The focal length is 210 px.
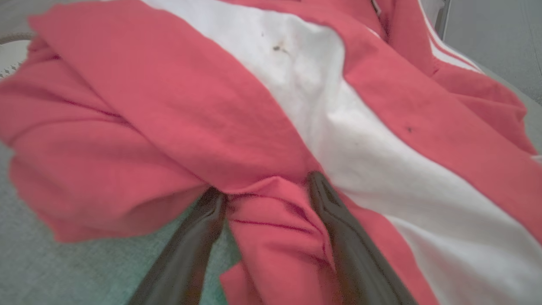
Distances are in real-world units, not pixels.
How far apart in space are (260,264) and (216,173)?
3.7 centimetres

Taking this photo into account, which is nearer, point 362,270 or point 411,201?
point 362,270

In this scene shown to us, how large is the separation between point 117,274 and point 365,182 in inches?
4.45

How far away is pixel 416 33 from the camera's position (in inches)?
4.37

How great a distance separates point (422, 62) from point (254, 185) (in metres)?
0.11

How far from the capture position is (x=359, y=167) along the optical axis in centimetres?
8.6

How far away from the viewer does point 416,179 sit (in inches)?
3.05

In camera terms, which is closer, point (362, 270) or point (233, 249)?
point (362, 270)

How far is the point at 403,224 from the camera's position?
7.9 centimetres

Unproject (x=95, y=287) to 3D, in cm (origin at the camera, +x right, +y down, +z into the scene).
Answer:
(-7.5, 5.7, 8.3)

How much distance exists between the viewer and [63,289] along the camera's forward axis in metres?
0.08

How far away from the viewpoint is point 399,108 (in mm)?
85

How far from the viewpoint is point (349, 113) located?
0.09m

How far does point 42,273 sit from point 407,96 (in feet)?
0.56

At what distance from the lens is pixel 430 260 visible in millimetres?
76

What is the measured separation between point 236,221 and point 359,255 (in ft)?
0.16

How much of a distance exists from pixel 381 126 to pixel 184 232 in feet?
0.27

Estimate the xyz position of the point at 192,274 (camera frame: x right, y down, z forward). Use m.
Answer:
(-0.023, 0.037, 0.061)

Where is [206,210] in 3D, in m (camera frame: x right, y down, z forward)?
(-0.024, 0.021, 0.078)

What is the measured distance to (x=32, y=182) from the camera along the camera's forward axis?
0.06 m
